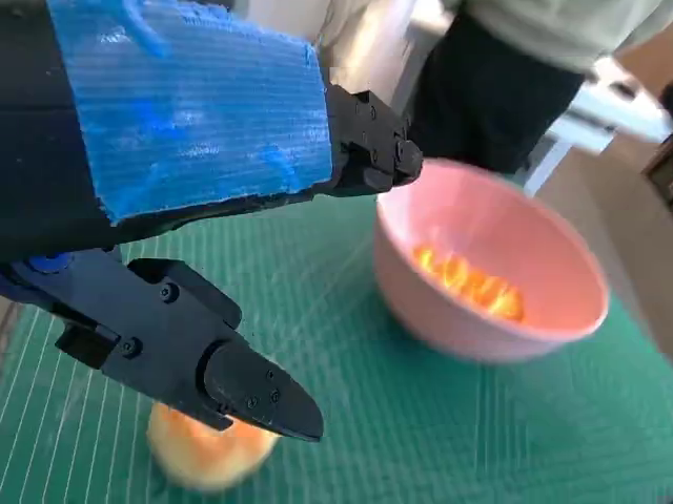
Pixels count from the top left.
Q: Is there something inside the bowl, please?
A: Yes, there is.
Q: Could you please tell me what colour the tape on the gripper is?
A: Bright blue
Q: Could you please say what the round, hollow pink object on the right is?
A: It is a bowl.
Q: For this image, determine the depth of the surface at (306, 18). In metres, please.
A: Depth: 1.497 m.
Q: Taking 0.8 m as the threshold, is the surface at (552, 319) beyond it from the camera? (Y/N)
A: N
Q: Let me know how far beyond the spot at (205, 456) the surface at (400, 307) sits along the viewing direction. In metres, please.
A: Depth difference is 0.108 m.
